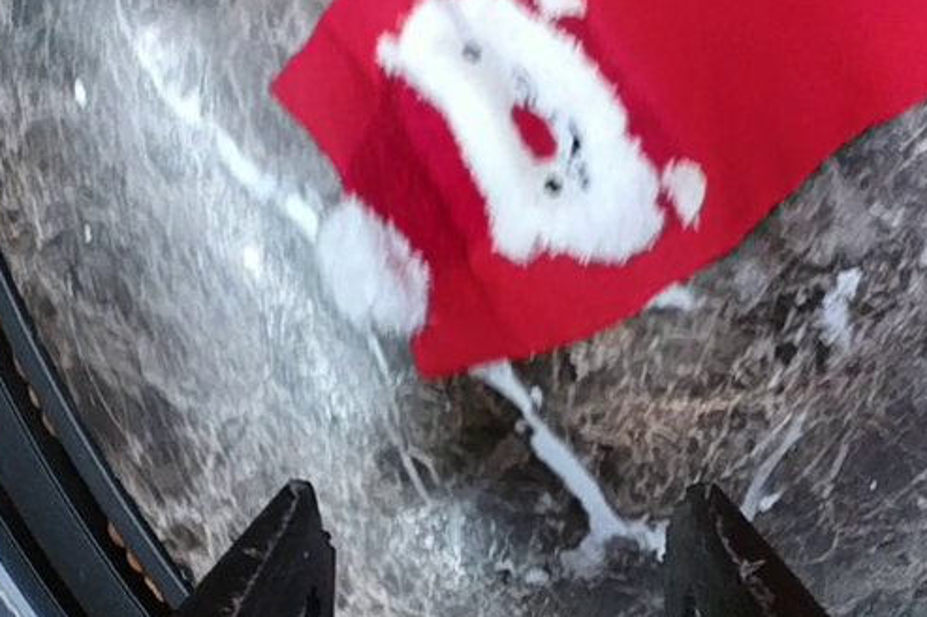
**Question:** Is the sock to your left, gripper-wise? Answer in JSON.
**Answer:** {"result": false}

